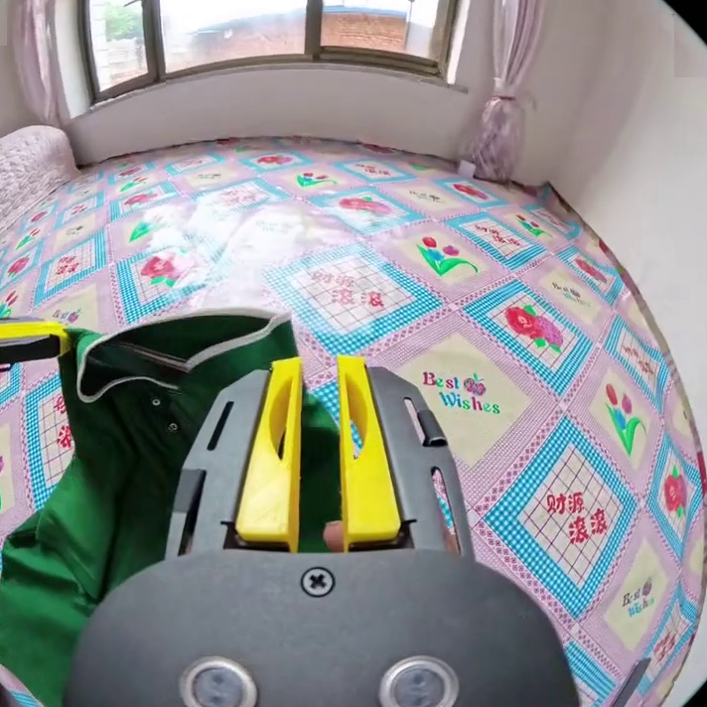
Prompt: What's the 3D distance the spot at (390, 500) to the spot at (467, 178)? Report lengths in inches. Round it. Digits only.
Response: 53

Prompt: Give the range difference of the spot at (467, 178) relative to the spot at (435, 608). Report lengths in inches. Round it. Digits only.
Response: 39

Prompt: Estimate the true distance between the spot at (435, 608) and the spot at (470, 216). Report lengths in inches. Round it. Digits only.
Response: 37

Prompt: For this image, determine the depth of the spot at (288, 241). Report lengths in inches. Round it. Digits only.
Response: 22

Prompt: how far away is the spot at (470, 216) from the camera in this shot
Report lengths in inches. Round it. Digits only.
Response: 30

